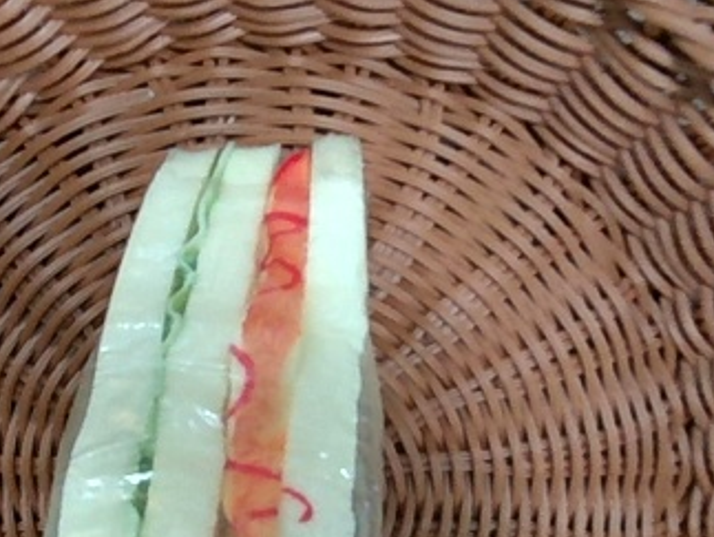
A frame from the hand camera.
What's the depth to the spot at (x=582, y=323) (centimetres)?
The depth is 21.8 centimetres.
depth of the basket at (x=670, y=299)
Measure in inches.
8.6 inches, roughly.
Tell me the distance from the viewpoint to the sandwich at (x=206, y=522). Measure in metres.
It's roughly 0.131 metres from the lens.
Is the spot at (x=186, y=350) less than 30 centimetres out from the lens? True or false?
True.
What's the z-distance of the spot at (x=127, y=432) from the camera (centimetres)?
Somewhere near 14.2 centimetres.
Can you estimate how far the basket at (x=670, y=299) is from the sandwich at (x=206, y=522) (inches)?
Around 5.4 inches.
